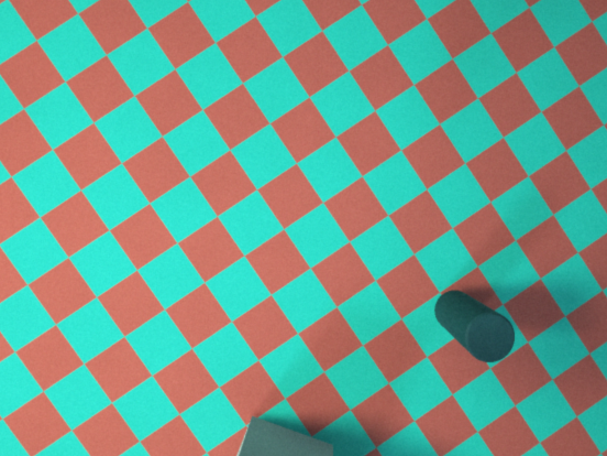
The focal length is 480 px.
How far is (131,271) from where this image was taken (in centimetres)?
27.7

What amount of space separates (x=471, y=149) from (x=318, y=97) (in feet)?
0.30

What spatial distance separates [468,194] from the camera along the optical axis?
0.27 metres

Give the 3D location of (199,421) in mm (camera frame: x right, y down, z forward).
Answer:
(-58, 110, 279)

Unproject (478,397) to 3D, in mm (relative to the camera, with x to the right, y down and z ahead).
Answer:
(103, 99, 273)

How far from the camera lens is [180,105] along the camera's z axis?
272 mm

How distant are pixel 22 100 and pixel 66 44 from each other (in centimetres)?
3.9

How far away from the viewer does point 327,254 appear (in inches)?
10.74

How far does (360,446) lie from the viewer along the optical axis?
10.89 inches

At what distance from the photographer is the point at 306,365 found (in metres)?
0.28

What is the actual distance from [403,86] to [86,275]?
0.681 feet

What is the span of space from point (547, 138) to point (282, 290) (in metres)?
0.18

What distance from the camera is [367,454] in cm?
27.7

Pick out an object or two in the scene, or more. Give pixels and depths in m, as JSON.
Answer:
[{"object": "cylinder", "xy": [475, 326], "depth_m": 0.211}]

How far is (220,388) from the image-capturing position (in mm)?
278
